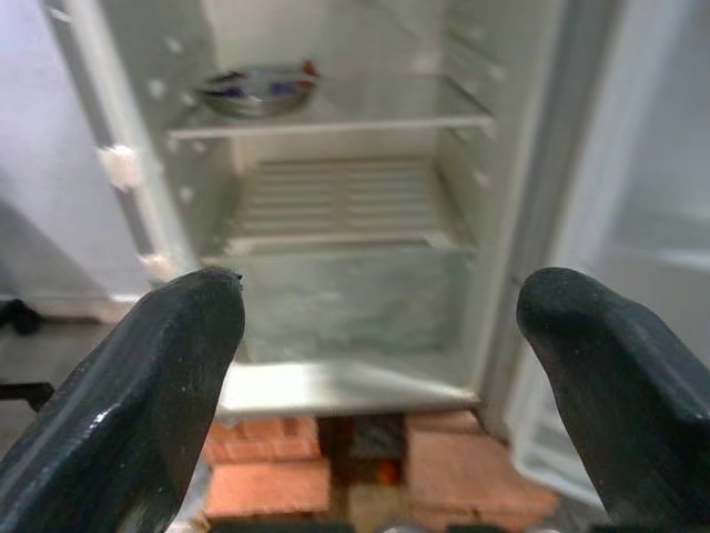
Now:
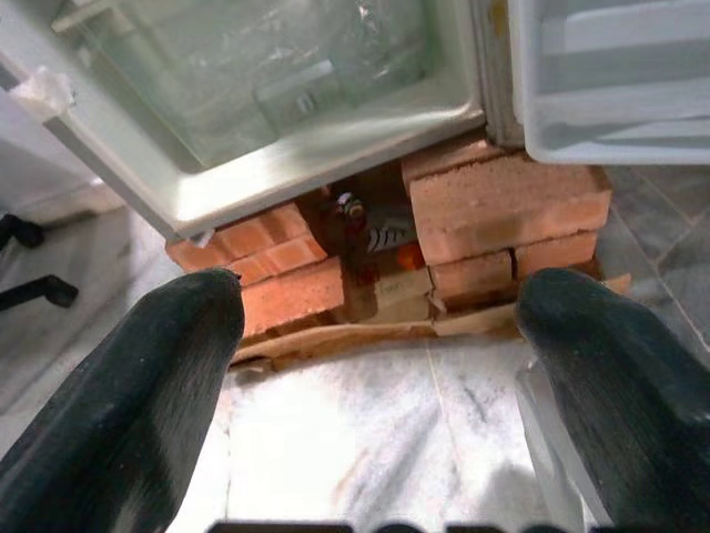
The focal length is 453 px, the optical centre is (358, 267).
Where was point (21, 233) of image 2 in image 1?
[21, 319]
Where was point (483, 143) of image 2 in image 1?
[474, 419]
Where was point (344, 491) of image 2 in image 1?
out of view
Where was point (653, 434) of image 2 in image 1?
on the gripper
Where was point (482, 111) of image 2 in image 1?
[479, 400]
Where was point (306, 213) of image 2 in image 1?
[318, 420]
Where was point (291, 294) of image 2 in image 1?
[281, 484]
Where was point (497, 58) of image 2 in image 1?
[504, 389]
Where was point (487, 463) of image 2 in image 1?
out of view
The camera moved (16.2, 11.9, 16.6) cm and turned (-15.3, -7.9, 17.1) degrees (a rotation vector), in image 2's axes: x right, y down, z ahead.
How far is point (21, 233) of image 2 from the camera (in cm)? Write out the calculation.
Match in image 1: (21, 319)
Lens distortion: small
Without the rotation = (21, 319) rotated by (15.3, 7.9, -17.1) degrees = (124, 279)
Disparity in x = 124 - 21 = 103 px
Pixels from centre = 124 - 358 = -234 px
Depth = (focal length * move right - pixels from centre * move ahead) / disparity = (453 * 16.2 - (-234) * 16.6) / 103 = (7338.6 - (-3884.4)) / 103 = 11223 / 103 = 109.0 cm
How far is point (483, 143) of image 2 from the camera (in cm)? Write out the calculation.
Match in image 1: (474, 419)
Lens distortion: small
Without the rotation = (474, 419) rotated by (15.3, 7.9, -17.1) degrees = (559, 249)
Disparity in y = 249 - 143 = 106 px
Pixels from centre = 249 - 267 = -18 px
Depth = (focal length * move down - pixels from centre * move ahead) / disparity = (453 * 11.9 - (-18) * 16.6) / 106 = (5390.7 - (-298.8)) / 106 = 5689.5 / 106 = 53.7 cm
